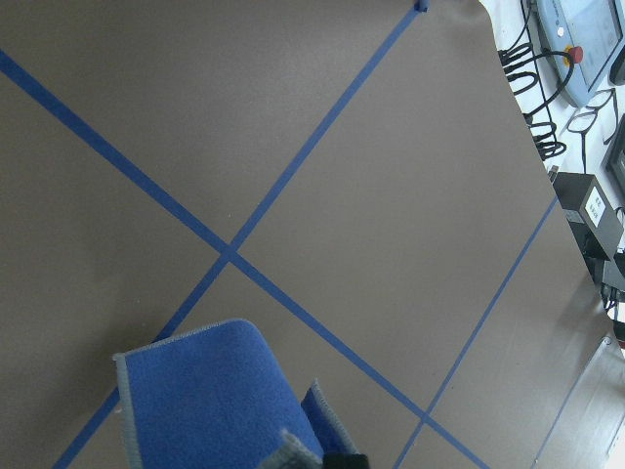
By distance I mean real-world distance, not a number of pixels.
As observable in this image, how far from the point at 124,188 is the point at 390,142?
0.901 feet

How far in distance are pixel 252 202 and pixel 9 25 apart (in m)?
0.21

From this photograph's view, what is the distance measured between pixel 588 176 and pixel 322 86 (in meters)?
0.69

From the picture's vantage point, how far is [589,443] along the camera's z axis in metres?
1.02

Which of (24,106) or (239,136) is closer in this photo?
(24,106)

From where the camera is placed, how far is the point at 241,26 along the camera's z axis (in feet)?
1.20

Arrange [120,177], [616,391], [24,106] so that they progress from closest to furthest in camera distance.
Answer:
[24,106] → [120,177] → [616,391]

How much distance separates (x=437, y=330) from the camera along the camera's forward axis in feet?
1.96

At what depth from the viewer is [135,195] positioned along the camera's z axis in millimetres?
342

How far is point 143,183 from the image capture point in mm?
344

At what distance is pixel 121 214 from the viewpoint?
0.34 meters

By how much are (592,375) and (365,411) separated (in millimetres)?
670

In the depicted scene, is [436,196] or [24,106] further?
[436,196]

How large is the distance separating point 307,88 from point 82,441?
34.6cm

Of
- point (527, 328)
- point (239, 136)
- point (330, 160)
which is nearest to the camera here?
point (239, 136)

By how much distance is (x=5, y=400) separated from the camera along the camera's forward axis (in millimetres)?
315

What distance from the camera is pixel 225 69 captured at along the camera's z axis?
36.4cm

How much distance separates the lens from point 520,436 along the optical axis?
80.3 centimetres

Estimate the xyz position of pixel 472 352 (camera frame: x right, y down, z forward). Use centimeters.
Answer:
(23.0, 16.7, 65.8)

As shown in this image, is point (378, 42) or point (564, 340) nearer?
point (378, 42)

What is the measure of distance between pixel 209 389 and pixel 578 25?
2.891ft

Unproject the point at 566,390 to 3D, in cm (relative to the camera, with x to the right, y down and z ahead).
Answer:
(49.7, 30.0, 88.7)

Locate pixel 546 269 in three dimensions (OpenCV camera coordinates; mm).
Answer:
(382, 52, 743)
